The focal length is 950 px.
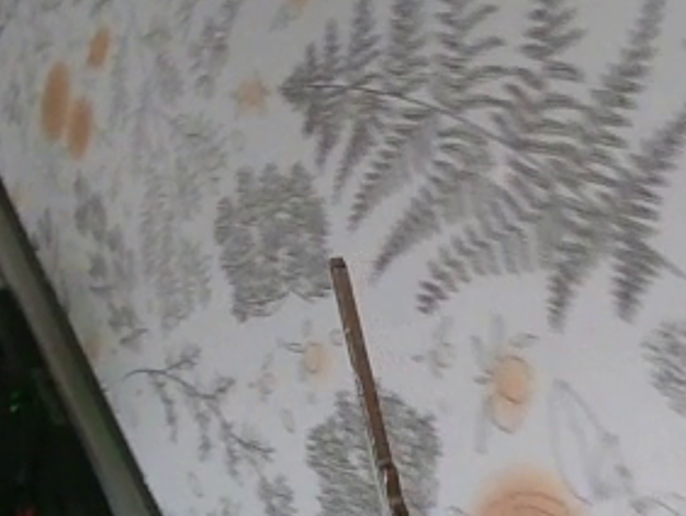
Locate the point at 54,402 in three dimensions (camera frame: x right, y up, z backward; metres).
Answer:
(-0.130, -0.065, -0.440)

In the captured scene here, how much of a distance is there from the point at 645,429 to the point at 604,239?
4.1 cm

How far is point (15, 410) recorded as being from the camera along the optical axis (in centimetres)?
43.6

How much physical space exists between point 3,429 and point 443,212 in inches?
10.52

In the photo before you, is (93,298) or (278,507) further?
(93,298)

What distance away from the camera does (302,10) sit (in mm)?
305

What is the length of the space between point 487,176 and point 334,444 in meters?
0.092

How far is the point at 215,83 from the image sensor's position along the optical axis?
1.145 feet

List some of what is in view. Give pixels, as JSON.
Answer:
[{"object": "key", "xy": [370, 405]}]

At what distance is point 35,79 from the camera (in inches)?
20.22

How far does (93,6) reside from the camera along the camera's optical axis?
1.487 ft

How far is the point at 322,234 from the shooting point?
0.940 feet

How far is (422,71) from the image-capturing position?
25.4 centimetres

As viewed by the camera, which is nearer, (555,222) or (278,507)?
(555,222)

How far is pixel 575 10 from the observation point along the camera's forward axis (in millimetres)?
212

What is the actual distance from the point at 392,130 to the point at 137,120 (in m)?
0.172

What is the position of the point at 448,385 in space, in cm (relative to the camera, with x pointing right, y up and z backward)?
(2.7, -3.2, -23.7)

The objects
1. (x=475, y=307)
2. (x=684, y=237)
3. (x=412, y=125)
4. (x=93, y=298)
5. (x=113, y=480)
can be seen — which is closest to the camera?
(x=684, y=237)
